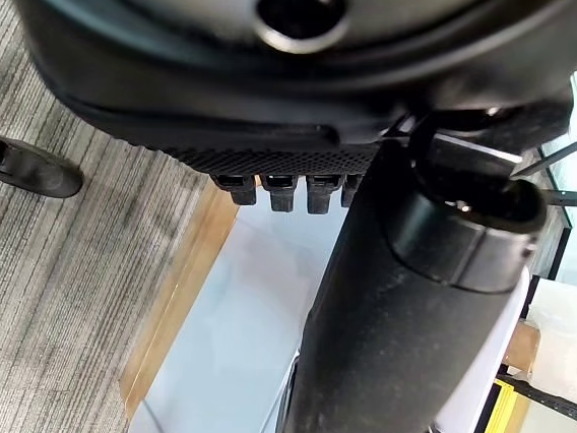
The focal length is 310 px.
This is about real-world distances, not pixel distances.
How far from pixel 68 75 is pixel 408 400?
0.316ft

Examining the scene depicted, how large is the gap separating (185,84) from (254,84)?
0.037 ft

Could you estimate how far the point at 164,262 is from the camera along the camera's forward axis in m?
0.612

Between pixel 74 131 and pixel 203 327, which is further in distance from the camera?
pixel 74 131

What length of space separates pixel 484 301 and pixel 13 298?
0.661 meters

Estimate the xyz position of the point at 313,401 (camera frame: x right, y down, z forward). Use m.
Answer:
(0.007, 0.051, 0.082)

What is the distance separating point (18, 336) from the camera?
518mm

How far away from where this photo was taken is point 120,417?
60.9cm

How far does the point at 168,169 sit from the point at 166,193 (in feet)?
0.149

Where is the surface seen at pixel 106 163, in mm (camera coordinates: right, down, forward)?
(-303, -88, 544)

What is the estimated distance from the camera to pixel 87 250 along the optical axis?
55.0 cm

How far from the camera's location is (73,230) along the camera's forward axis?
0.536 meters

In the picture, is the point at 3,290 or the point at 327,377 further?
the point at 3,290

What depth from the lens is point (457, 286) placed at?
60 mm

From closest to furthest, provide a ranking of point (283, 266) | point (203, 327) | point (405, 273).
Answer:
1. point (405, 273)
2. point (283, 266)
3. point (203, 327)

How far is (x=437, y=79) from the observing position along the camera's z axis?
0.154 ft

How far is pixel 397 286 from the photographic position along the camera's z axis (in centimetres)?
6.4

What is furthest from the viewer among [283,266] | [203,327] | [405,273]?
[203,327]

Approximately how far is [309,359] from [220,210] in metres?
0.509

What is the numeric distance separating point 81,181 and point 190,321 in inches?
11.38

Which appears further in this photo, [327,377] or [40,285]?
[40,285]

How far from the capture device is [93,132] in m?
0.531

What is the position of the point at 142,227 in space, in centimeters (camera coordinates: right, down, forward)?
(-26.4, 2.1, 58.5)
